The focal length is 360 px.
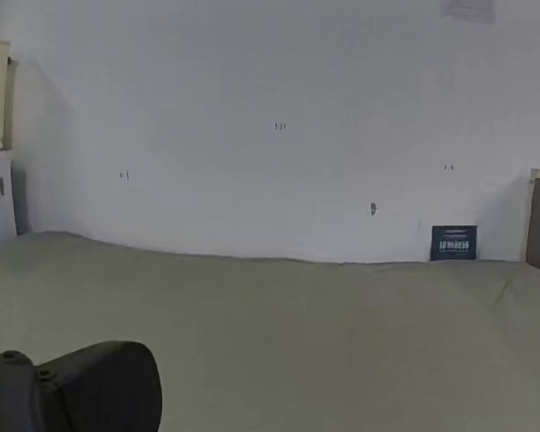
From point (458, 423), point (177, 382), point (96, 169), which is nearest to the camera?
point (458, 423)

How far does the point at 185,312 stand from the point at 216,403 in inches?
13.43

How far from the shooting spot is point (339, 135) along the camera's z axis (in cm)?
119.6

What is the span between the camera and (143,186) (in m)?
1.380

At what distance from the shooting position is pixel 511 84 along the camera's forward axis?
1027 mm

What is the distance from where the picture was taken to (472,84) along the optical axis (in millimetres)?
1062

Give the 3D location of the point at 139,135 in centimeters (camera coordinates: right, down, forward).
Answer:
(-52.5, -29.7, 134.5)

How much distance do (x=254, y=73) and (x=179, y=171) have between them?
1.508 ft

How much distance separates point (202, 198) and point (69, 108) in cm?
75.4

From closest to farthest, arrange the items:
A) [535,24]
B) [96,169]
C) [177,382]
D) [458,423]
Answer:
[458,423]
[177,382]
[535,24]
[96,169]

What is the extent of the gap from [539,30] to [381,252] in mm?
1083

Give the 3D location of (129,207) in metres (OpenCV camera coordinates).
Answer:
(-0.577, -0.022, 1.410)

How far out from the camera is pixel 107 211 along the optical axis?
143.8 centimetres

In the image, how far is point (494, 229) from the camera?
3.762ft

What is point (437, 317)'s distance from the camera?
76.2 cm

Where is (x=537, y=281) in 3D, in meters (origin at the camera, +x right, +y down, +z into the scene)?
(0.756, 0.217, 0.818)

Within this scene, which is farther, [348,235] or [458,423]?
[348,235]

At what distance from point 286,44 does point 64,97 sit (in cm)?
101.5

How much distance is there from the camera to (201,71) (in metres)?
1.248

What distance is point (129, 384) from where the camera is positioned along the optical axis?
3.29 inches

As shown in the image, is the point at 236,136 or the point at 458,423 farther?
the point at 236,136

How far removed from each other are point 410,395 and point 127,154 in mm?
1284

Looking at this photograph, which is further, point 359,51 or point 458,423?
point 359,51
